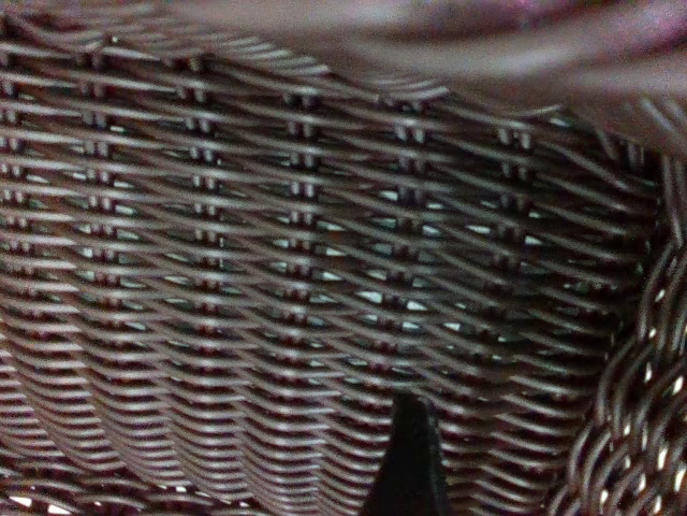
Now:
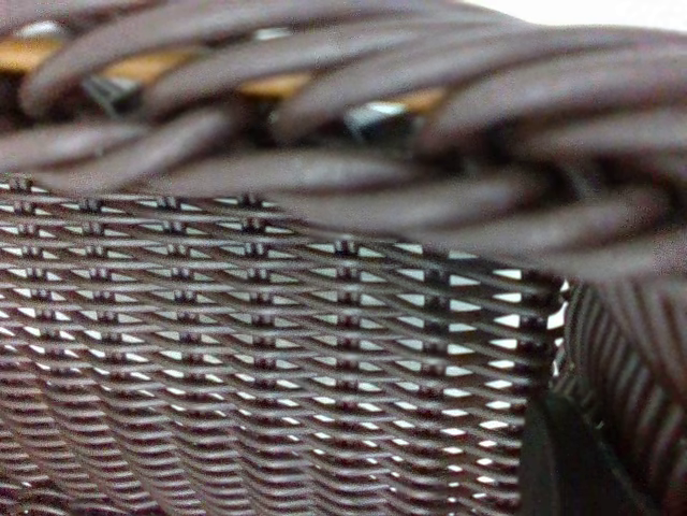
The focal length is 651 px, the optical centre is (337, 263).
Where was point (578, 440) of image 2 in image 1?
on the gripper
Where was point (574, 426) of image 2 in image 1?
on the gripper
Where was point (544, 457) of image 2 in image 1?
on the gripper
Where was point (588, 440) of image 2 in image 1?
on the gripper
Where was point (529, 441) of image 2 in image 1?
on the gripper
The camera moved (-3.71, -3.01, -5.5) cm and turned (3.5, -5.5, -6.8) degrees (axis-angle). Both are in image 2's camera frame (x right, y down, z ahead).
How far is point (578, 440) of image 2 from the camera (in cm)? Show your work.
In image 1: it moves with the camera, so can't triangulate
Depth ≈ 10.4 cm
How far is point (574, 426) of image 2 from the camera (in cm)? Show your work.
In image 1: it moves with the camera, so can't triangulate
Depth ≈ 10.9 cm
